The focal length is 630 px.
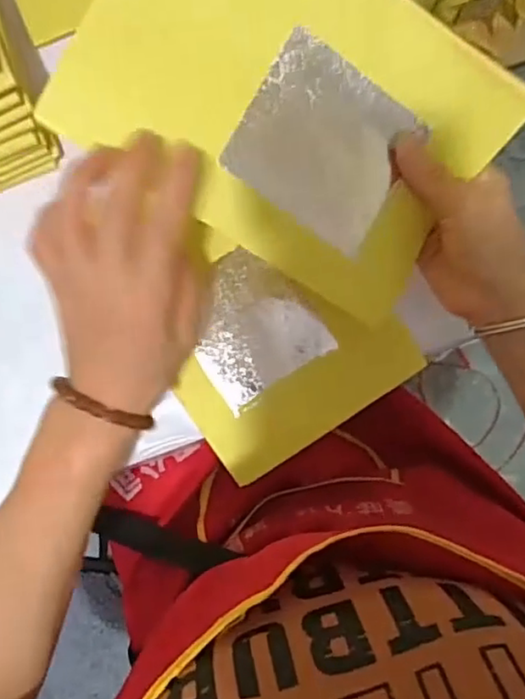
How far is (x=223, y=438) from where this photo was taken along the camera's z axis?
44.7 cm

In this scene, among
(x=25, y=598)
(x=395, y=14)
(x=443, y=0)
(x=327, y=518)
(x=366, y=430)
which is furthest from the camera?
(x=443, y=0)

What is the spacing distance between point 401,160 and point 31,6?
0.289 meters

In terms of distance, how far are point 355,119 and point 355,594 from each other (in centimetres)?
26.4

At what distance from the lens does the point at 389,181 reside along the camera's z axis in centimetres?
38.9

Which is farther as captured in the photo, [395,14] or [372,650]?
[395,14]

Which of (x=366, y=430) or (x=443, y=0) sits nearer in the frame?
(x=366, y=430)

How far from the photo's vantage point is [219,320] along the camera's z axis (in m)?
0.449

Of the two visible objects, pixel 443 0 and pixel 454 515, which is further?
pixel 443 0

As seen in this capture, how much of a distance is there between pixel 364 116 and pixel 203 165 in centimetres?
9.9

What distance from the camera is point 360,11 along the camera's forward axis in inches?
14.24

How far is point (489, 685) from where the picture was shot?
0.622 feet

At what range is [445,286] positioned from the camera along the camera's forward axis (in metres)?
0.385

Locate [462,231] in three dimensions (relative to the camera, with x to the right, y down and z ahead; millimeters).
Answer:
(115, -66, 375)

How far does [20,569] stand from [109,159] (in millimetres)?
209

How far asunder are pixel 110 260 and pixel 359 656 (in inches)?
8.02

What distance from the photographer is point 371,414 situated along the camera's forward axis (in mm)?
591

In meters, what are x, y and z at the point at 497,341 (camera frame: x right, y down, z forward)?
(0.135, -0.003, 0.371)

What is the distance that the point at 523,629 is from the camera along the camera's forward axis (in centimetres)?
20.8

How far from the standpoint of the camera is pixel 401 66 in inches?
14.61

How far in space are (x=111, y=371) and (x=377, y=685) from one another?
0.191 m

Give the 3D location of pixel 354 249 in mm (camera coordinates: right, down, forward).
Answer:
(54, -58, 381)

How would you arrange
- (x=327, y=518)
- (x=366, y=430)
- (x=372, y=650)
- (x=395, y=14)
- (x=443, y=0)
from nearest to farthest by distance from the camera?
1. (x=372, y=650)
2. (x=395, y=14)
3. (x=327, y=518)
4. (x=366, y=430)
5. (x=443, y=0)
